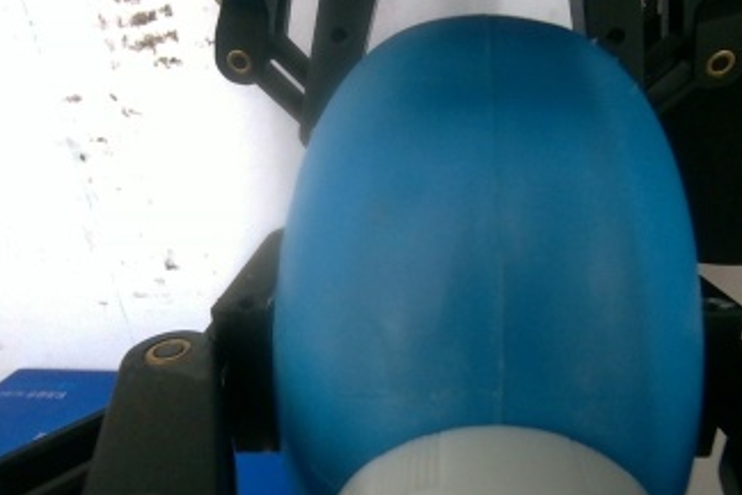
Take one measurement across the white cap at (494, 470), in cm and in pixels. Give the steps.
Actual size ≈ 3.2 cm
Endpoints: (360, 470), (626, 470)
Size in the image = 626 − 360 = 266 px
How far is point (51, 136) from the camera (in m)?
0.27
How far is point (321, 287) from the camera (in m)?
0.07
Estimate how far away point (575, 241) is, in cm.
6.3
